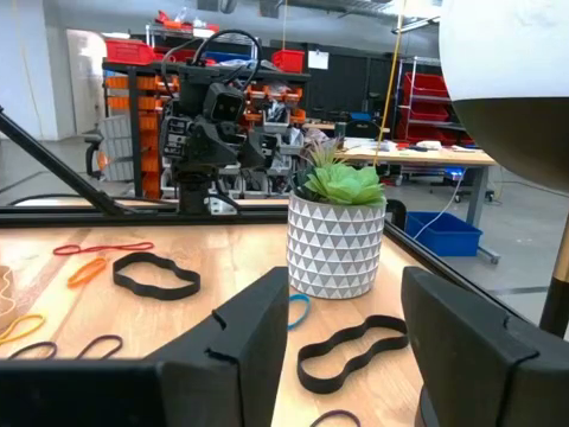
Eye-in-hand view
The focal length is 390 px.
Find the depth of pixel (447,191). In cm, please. About 429.9 centimetres
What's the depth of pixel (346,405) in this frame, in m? About 0.323 metres
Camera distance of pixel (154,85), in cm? About 261.1 centimetres
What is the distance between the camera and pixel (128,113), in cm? About 275.7 centimetres
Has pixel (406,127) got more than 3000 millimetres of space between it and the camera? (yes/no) Yes
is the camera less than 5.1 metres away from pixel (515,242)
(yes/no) Yes
